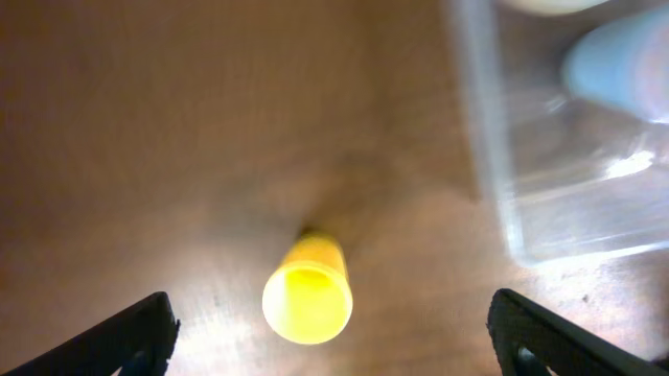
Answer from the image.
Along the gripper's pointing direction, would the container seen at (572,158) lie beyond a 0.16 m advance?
Yes
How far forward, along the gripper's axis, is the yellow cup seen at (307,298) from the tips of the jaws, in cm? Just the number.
17.9
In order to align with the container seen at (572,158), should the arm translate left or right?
right
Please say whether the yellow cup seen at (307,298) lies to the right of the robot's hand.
No
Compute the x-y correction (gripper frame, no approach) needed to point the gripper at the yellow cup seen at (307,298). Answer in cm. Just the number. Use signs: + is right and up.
-2.7, -16.9
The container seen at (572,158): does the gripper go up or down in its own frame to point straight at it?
down
